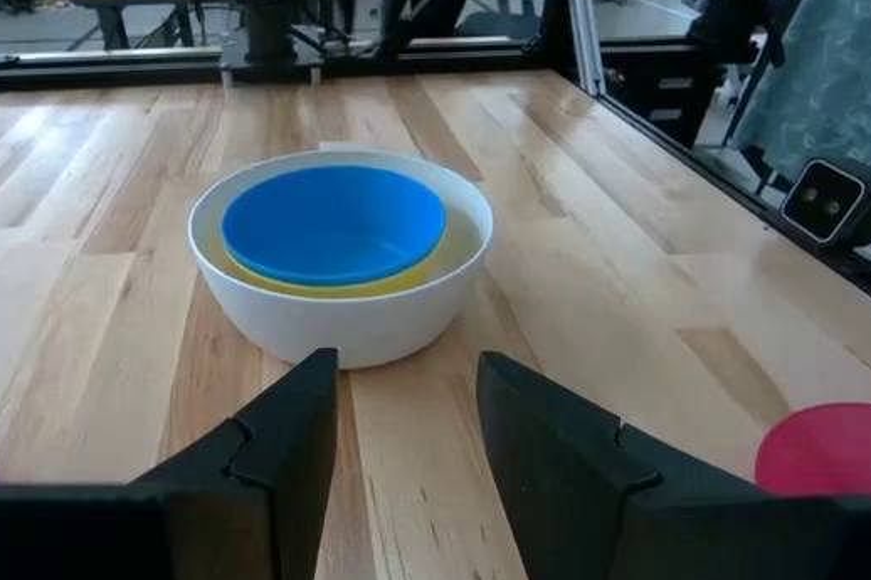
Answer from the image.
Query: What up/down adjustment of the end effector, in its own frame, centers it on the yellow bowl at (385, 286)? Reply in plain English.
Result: Move 30 mm down.
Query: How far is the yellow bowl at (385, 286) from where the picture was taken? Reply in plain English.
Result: 255 mm or so.
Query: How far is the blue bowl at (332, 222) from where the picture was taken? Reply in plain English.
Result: 360 mm or so.
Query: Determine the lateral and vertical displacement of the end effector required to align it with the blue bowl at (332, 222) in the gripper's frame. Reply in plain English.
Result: You'd move 31 mm left and 26 mm down.
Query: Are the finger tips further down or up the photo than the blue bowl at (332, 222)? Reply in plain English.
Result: The finger tips are further down in the photo.
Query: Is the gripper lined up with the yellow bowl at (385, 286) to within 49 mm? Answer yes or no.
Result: yes
